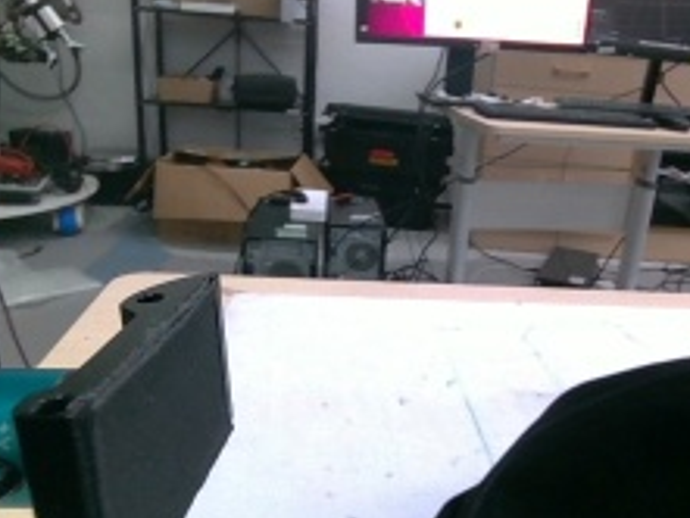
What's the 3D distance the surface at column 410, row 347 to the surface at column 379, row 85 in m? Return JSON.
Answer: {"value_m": 2.91}
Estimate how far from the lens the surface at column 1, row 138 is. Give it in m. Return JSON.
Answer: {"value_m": 3.01}
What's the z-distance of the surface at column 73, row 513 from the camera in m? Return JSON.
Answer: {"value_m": 0.07}
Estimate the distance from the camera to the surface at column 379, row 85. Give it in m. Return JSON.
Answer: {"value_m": 3.16}
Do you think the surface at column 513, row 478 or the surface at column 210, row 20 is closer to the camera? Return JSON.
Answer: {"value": "surface at column 513, row 478"}
